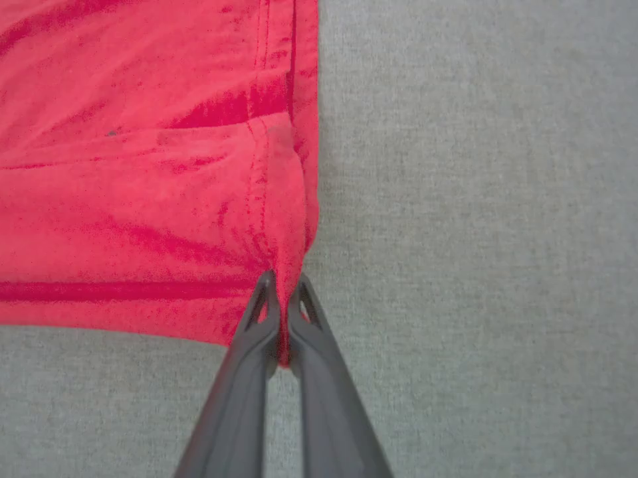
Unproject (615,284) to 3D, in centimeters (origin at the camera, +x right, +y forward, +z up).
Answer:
(13.3, 15.7, -2.1)

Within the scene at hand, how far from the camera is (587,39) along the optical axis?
0.194m

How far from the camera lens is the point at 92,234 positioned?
0.129 meters

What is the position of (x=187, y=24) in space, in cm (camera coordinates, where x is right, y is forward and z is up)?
(-6.9, 16.2, 11.2)

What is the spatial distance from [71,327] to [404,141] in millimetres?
175

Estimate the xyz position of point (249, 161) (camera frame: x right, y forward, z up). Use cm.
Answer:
(-2.9, 13.2, 3.2)

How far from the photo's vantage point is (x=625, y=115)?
0.181 m

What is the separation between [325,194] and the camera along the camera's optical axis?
0.151 meters

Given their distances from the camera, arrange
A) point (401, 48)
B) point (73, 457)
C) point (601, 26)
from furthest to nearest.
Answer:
point (601, 26), point (401, 48), point (73, 457)

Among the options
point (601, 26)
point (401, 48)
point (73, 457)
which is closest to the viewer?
point (73, 457)

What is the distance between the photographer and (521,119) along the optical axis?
0.171 meters

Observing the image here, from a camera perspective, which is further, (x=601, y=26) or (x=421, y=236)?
(x=601, y=26)

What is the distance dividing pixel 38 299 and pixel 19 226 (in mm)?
34

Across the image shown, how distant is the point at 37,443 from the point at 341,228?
0.165 m

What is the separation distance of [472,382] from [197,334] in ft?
0.385

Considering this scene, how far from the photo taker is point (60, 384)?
0.132 meters

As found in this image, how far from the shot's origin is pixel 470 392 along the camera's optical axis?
0.143 m

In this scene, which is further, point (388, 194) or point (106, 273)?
point (388, 194)

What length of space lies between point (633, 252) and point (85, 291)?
250mm

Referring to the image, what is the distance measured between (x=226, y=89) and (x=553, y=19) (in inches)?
7.60

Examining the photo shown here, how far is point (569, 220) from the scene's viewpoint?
0.529ft

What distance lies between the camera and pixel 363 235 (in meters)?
0.149

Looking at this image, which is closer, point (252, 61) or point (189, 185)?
point (189, 185)
